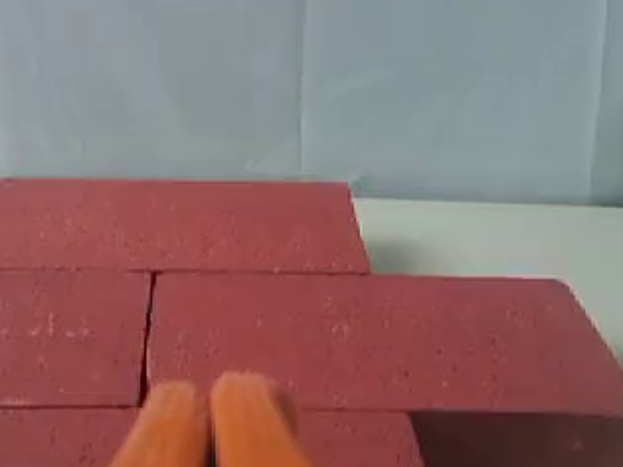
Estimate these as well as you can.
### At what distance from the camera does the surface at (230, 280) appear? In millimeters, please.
551 mm

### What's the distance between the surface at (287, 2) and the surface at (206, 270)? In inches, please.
9.4 in

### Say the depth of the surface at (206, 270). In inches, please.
22.0 in

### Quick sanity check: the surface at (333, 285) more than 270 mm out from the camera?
Yes

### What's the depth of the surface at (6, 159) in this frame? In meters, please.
0.746 m

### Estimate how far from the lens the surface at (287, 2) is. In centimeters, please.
70.0 cm

